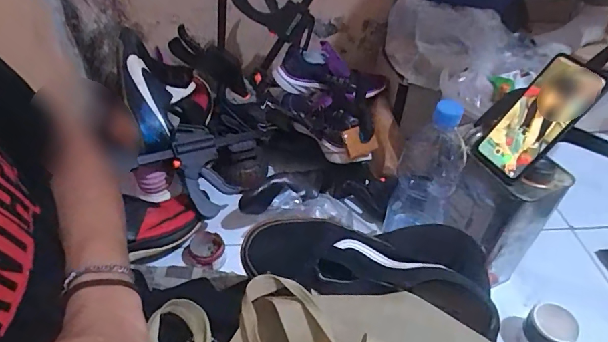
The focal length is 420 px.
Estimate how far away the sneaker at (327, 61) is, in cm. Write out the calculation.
Opposite edges: (272, 74), (386, 79)
Actual size across the line of sight: about 25.6 cm
Apparent size = sqrt((386 - 272)^2 + (79 - 74)^2) = 114 px
Depth = focal length * actual size / apparent size = 420 * 25.6 / 114 = 94.3 cm
